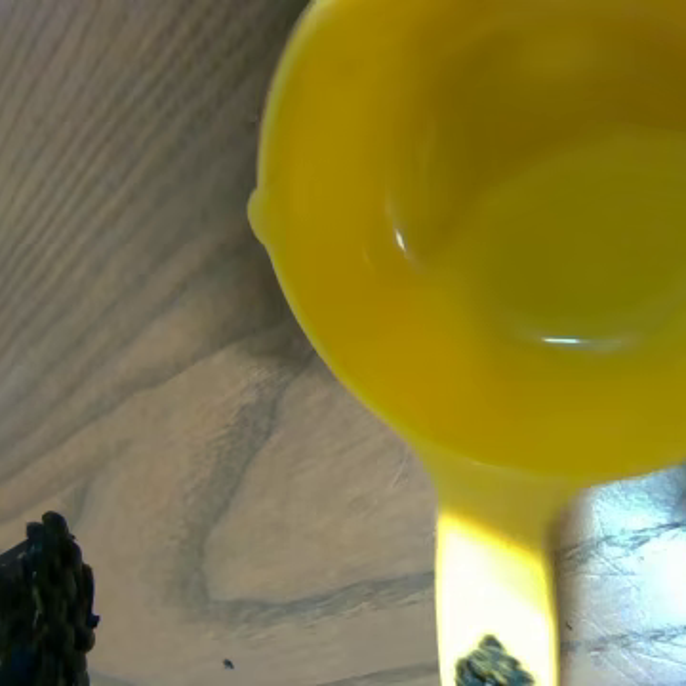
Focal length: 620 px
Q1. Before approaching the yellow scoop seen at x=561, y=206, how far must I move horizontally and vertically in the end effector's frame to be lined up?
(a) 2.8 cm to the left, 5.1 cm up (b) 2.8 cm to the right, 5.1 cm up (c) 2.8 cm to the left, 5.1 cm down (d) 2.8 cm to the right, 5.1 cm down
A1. (b) 2.8 cm to the right, 5.1 cm up

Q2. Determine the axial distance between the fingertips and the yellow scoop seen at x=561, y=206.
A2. 2.1 cm

